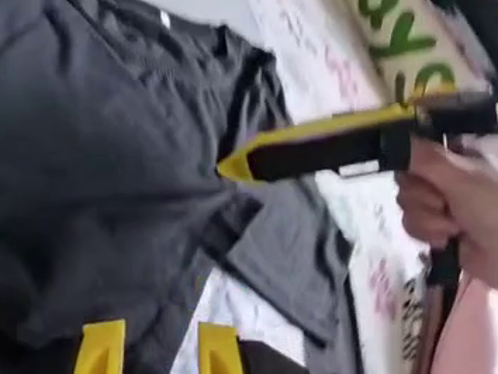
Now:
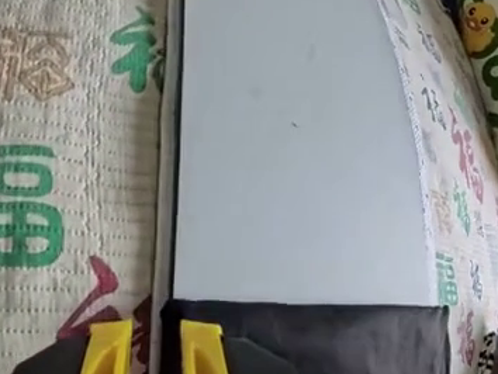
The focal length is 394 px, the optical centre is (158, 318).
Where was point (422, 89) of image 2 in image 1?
[280, 12]
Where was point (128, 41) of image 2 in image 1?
out of view
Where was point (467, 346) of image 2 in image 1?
[386, 300]
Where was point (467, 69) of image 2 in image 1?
[342, 5]
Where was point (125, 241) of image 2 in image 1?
out of view
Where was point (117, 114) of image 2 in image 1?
out of view
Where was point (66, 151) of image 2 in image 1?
out of view
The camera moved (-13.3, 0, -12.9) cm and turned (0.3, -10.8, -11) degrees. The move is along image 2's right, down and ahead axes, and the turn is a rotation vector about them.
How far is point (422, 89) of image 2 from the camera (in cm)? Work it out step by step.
Match in image 1: (280, 12)
Lens distortion: too large to triangulate
Depth by eye ≈ 59.9 cm
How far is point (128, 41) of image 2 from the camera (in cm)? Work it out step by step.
Match in image 1: out of view, so can't triangulate
Depth by eye ≈ 28.6 cm
